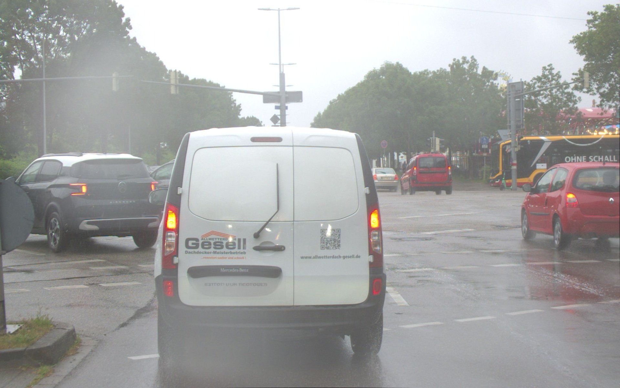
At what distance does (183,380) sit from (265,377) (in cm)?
58

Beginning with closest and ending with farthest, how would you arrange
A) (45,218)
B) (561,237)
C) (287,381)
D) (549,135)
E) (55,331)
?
(287,381)
(45,218)
(55,331)
(561,237)
(549,135)

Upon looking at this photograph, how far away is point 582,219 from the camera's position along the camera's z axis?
58.1ft

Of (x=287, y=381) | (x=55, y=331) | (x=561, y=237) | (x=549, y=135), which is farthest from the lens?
(x=549, y=135)

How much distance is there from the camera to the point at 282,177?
308 inches

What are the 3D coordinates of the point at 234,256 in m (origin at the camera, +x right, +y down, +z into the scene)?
(-0.51, 0.46, 7.78)

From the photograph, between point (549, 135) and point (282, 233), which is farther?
point (549, 135)

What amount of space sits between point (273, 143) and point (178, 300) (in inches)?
50.9

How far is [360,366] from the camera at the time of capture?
790 centimetres

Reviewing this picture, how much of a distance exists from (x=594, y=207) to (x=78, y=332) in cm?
1067

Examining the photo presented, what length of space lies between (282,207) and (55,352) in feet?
6.91

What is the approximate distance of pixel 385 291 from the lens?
7.92 meters

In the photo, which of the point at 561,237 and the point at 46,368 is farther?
the point at 561,237

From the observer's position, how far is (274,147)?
7.84 meters

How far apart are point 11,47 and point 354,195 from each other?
58392 mm

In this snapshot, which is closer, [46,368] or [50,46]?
[46,368]

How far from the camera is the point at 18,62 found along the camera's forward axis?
6395 cm

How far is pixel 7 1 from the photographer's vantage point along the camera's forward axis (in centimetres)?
6450

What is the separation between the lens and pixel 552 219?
19.5m

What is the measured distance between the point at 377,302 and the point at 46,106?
6258 centimetres

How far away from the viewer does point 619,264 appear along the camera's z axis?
16.8 m

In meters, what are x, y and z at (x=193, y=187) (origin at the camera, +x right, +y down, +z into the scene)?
(-0.81, -0.02, 7.80)

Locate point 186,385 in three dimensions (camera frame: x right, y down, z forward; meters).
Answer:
(-0.84, 1.34, 7.66)
